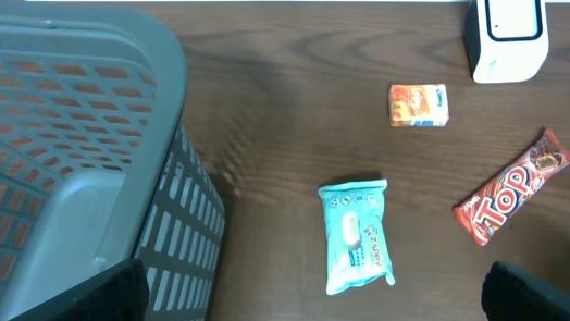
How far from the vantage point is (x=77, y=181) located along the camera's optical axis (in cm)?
48.0

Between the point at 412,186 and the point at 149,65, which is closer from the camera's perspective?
the point at 149,65

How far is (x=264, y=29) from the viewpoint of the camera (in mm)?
581

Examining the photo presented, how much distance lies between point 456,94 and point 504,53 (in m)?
0.079

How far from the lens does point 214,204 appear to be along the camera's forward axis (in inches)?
14.95

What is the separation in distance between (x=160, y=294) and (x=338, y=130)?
314 mm

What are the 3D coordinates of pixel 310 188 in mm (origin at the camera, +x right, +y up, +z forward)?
(35, -37, 465)

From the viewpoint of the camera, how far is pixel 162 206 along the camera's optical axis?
243 mm

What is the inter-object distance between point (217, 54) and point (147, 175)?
430 mm

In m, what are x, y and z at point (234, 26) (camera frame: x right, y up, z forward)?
(-0.083, 0.222, 0.591)

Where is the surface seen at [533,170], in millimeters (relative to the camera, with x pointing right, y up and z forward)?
(309, -12, 413)

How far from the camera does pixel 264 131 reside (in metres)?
0.507

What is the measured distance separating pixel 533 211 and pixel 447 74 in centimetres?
22.2

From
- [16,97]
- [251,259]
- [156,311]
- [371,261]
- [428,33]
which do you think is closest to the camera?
[156,311]

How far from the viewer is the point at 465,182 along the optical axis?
0.440m

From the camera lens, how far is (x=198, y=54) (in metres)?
0.577

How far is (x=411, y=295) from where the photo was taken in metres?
0.398

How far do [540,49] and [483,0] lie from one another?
0.322 feet

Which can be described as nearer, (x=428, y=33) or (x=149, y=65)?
(x=149, y=65)

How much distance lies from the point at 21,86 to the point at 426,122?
1.451ft

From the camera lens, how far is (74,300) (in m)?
0.074

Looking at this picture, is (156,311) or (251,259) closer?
(156,311)

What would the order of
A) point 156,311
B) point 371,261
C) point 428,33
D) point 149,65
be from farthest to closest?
point 428,33 > point 371,261 > point 156,311 > point 149,65
